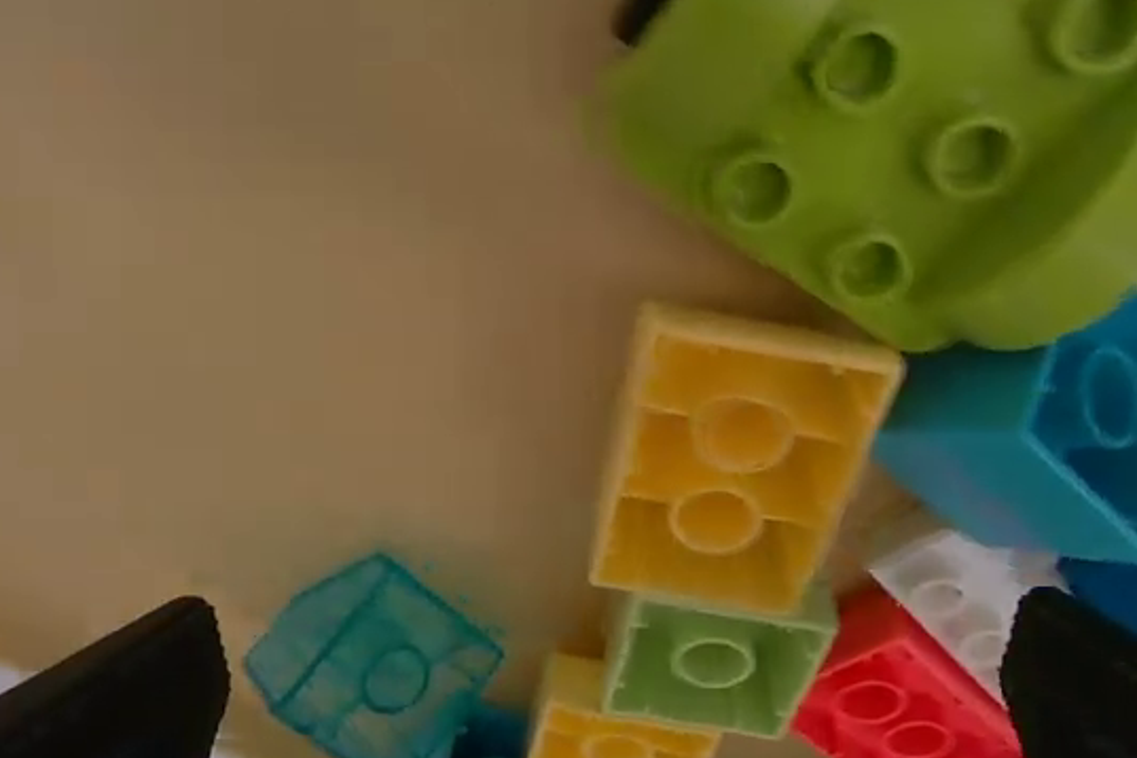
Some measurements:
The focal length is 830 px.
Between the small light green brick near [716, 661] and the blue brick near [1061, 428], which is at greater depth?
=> The small light green brick sits farther back.
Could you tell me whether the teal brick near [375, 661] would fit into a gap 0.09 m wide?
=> Yes
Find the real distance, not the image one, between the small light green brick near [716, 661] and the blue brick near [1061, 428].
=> I get 0.07 m.
